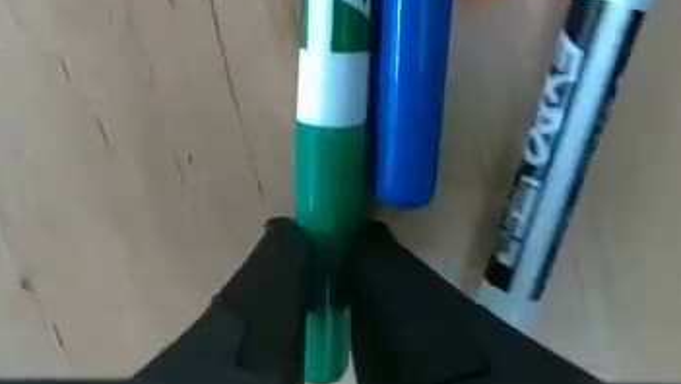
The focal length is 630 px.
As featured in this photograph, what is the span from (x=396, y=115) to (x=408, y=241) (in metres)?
0.026

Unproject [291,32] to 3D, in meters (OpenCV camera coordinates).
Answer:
(-0.008, -0.026, 0.099)

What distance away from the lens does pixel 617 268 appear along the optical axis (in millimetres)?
116

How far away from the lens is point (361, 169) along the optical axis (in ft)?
0.323

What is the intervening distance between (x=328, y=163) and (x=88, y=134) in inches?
1.62

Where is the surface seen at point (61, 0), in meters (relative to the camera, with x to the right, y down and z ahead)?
(-0.045, -0.030, 0.095)

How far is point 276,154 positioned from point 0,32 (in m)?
0.049

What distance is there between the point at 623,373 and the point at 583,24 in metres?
0.066

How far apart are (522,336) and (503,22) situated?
52 mm

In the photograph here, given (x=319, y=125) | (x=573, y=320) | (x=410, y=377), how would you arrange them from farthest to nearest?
(x=573, y=320), (x=319, y=125), (x=410, y=377)

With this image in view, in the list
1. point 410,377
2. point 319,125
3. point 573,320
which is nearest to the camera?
point 410,377

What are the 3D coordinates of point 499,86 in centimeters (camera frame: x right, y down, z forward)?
(2.6, -1.7, 10.4)

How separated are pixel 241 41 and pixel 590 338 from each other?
0.268 ft

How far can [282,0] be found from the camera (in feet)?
0.320

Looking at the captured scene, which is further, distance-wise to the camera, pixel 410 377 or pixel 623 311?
pixel 623 311

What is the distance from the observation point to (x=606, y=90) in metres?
0.096

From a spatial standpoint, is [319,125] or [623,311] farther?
[623,311]

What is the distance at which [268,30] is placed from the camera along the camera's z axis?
9.9 centimetres

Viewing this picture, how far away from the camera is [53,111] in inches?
3.93

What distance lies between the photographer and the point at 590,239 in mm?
114

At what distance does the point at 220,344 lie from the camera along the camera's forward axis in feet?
0.211

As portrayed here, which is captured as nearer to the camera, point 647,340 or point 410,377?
point 410,377

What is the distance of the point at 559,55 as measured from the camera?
97mm
